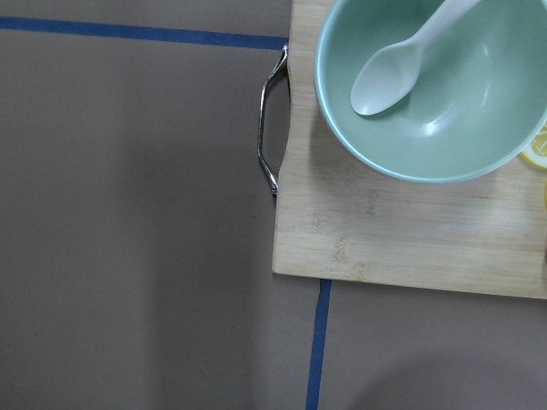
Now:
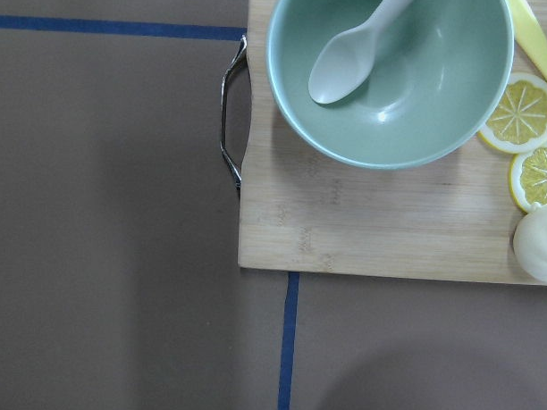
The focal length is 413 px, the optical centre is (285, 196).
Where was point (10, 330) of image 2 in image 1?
[45, 326]
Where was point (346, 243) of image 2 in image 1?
[380, 253]
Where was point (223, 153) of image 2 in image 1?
[260, 160]
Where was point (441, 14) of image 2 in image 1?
[486, 30]
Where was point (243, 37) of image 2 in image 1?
[284, 46]
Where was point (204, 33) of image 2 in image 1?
[245, 41]
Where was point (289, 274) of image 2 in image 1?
[320, 282]
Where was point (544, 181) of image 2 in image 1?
out of view
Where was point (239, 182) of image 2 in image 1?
[275, 189]
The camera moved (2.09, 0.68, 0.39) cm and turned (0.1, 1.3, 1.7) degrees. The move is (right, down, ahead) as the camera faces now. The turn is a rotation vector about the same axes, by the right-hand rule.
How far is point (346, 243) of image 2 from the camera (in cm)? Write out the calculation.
Same point in image 1: (380, 253)
Lens distortion: small
Corrected for the turn = (380, 253) rotated by (-0.1, -1.3, -1.7) degrees = (372, 251)
Shift in x = 372 - 346 = 26 px
Pixels from centre = 372 - 285 = 87 px
Depth = (focal length * move right - pixels from centre * move ahead) / shift = (413 * 2.09 - 87 * 0.39) / 26 = (863.17 - 33.93) / 26 = 829.24 / 26 = 31.9 cm
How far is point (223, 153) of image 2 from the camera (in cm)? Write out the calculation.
Same point in image 1: (260, 160)
Lens distortion: small
Corrected for the turn = (260, 160) rotated by (-0.1, -1.3, -1.7) degrees = (250, 162)
Shift in x = 250 - 223 = 27 px
Pixels from centre = 250 - 285 = -35 px
Depth = (focal length * move right - pixels from centre * move ahead) / shift = (413 * 2.09 - (-35) * 0.39) / 27 = (863.17 - (-13.65)) / 27 = 876.82 / 27 = 32.5 cm
